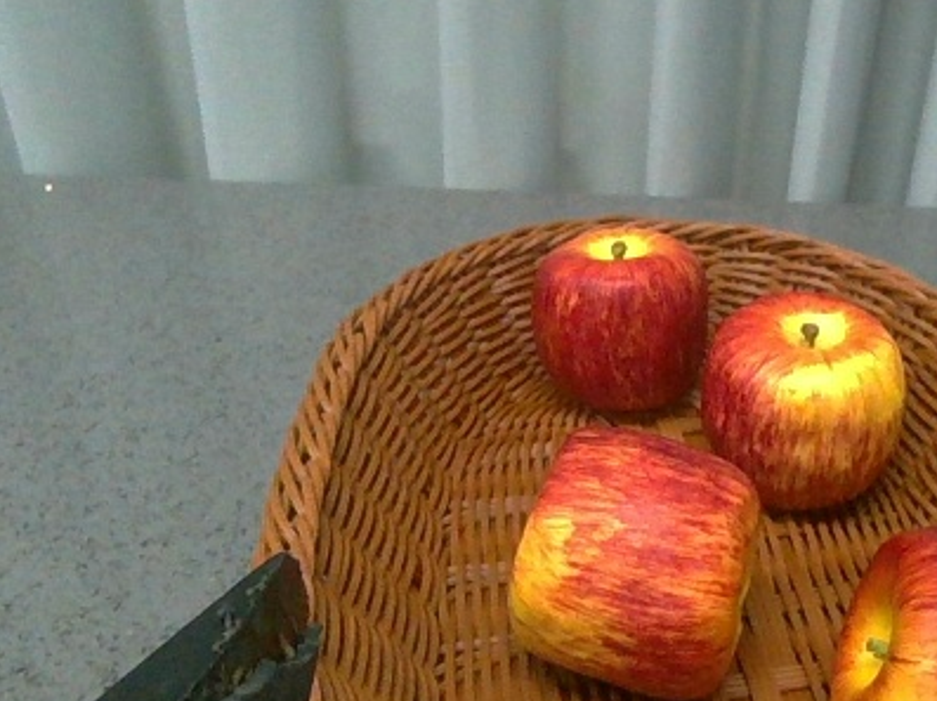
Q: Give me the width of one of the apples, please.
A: about 67 mm
